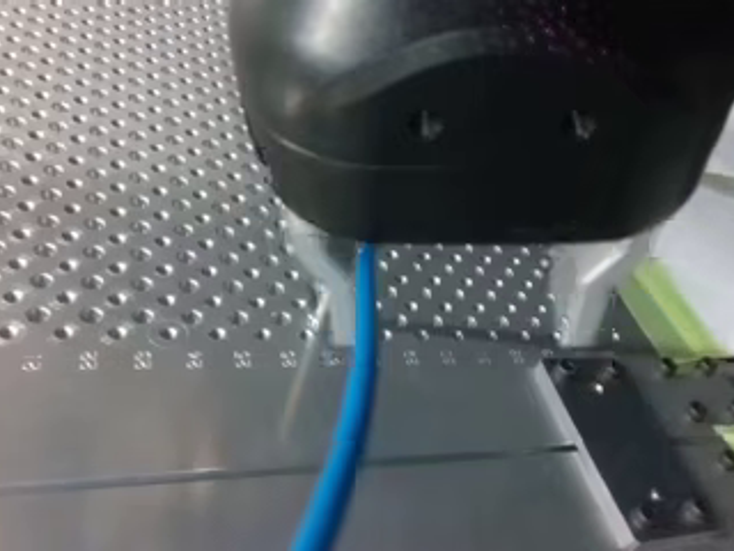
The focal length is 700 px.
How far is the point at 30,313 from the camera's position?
0.294 meters

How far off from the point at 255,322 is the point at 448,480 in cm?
11.2

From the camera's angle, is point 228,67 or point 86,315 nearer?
point 86,315

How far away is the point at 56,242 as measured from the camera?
32.8 centimetres

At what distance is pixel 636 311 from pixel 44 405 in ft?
1.043

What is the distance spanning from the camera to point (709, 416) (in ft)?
1.169

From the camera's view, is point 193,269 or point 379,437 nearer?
point 379,437

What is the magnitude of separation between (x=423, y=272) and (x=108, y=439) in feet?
0.611

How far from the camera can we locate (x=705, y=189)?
1.892 feet

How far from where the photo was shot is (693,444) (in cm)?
33.7

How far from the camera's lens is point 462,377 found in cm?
33.2

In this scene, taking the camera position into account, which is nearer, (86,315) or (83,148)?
(86,315)

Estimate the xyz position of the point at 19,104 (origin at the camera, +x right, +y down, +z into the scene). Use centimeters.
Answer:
(-19.1, -9.4, 40.2)

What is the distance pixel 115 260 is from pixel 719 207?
1.521ft

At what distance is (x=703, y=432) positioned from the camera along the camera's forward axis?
0.345 metres

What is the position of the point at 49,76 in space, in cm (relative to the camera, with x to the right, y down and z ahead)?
(-18.5, -11.6, 42.6)

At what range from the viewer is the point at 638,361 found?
0.375m
